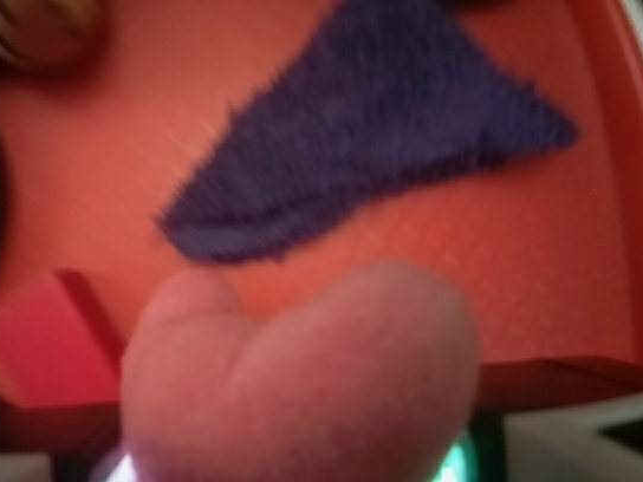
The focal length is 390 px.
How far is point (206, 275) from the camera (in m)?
0.117
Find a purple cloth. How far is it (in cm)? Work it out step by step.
Location: (390, 105)
Opposite edges: (314, 38), (376, 197)
Size in pixels = sqrt((376 - 314)**2 + (197 - 38)**2) = 171 px
Physical size ~ 4.6 cm
Distance from the camera = focal length * physical size / size in pixels = 390 * 4.6 / 171 = 10.5 cm
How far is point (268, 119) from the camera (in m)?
0.102
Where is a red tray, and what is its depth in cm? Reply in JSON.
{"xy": [556, 241], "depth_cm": 12.5}
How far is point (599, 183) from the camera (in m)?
0.124
